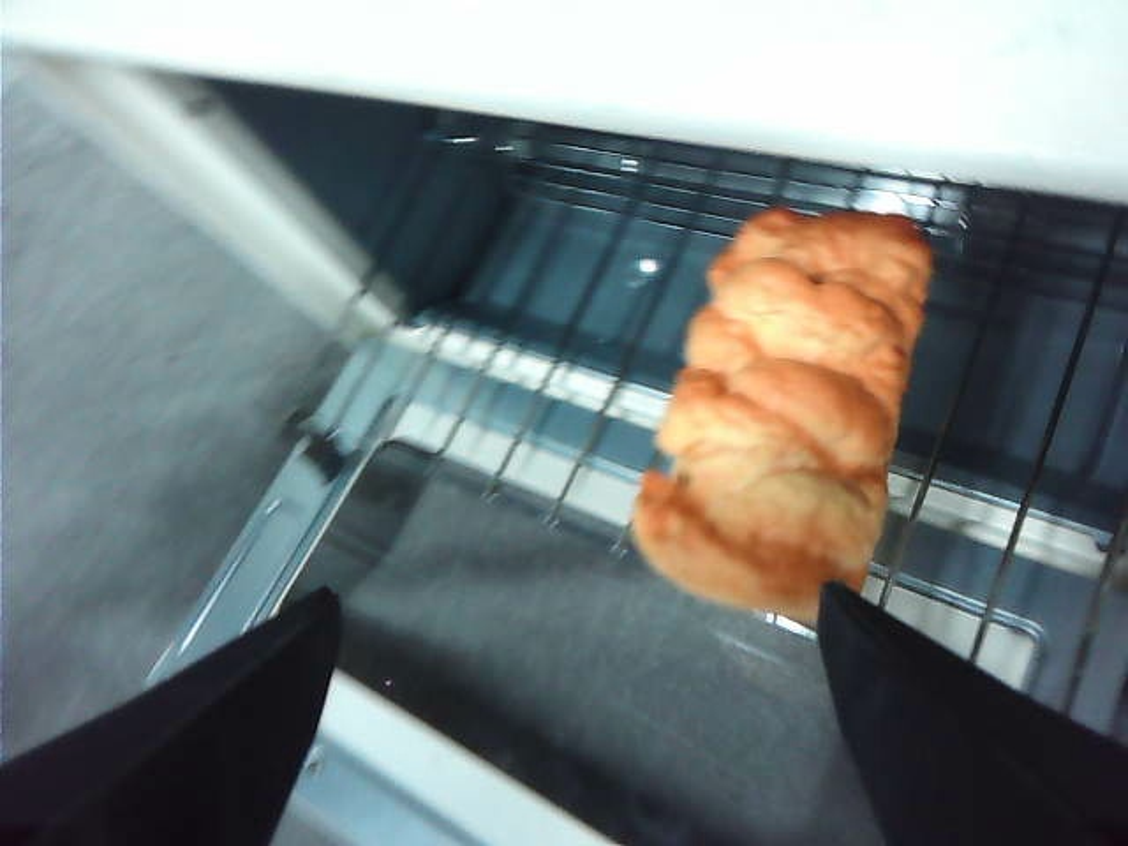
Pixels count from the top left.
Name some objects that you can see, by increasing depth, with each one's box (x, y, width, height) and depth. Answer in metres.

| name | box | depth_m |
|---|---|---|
| braided bread loaf | [633, 208, 298, 412] | 0.181 |
| white toaster oven | [7, 0, 1121, 844] | 0.368 |

